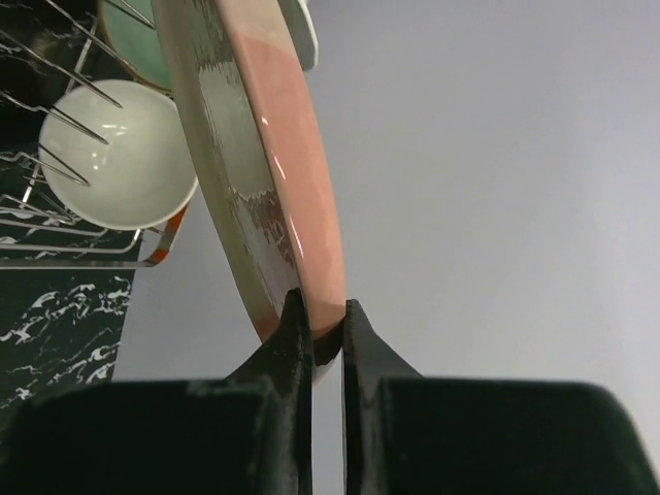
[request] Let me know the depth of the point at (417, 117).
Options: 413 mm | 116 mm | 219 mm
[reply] 413 mm
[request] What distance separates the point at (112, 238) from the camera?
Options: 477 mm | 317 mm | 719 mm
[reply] 477 mm
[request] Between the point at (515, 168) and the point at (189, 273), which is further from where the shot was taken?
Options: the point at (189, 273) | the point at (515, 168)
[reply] the point at (189, 273)
